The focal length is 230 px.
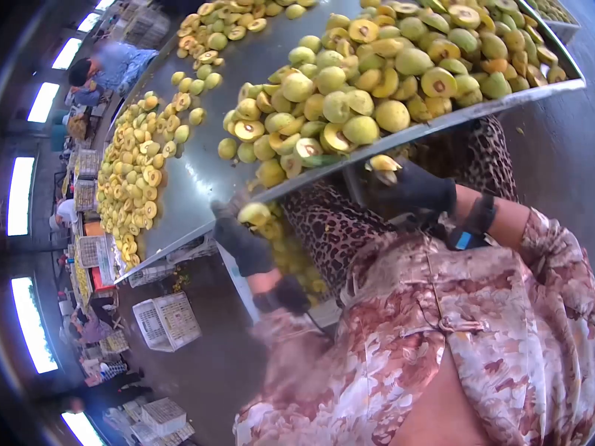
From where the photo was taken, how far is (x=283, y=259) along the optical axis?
2.828ft

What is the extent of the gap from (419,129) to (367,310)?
0.319 m

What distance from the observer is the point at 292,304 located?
362mm

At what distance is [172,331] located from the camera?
3.545 ft

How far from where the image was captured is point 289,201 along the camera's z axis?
0.542 meters

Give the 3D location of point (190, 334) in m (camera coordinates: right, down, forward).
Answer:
(-0.671, 0.672, 1.167)

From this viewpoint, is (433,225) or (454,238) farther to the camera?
(433,225)

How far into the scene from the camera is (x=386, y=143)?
364 mm

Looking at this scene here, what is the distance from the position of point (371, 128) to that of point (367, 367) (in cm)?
36.0

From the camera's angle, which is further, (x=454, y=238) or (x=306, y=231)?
(x=306, y=231)

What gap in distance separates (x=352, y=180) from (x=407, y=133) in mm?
240

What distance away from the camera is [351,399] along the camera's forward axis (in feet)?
0.411

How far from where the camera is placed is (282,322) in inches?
13.83

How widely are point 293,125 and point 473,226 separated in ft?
1.231

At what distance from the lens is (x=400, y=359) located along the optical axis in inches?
5.10

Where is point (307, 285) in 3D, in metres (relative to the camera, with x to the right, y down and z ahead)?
(0.035, 0.248, 0.893)

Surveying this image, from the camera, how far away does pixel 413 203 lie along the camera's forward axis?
0.998ft

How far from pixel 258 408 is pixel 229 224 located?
27.4 cm

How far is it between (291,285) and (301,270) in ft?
1.713

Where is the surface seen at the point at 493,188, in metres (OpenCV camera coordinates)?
(0.355, -0.064, 0.301)
